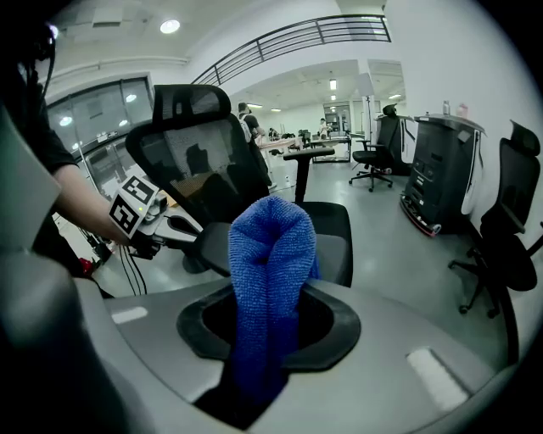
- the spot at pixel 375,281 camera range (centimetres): 69
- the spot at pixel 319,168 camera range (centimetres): 284
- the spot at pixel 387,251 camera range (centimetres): 83
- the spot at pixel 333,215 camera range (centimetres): 57
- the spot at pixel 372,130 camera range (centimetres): 183
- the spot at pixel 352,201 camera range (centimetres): 150
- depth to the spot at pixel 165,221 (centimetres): 20
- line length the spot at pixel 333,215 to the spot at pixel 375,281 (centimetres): 66
